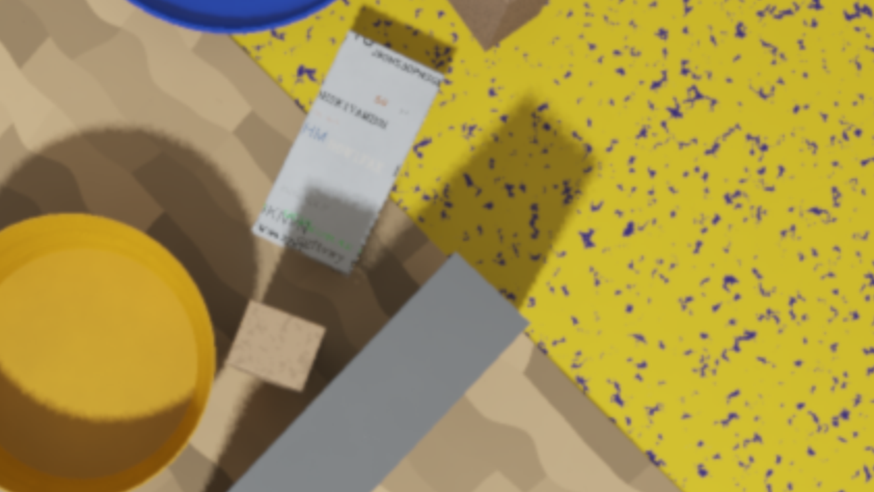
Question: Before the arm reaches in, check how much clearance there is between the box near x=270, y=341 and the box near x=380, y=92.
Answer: 36 mm

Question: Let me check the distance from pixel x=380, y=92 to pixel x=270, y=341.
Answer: 177 mm

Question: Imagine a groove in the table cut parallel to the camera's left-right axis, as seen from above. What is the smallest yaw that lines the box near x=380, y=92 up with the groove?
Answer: 65 degrees

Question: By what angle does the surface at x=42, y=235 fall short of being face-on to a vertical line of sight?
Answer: 79 degrees

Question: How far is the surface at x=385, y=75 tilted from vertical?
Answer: 90 degrees

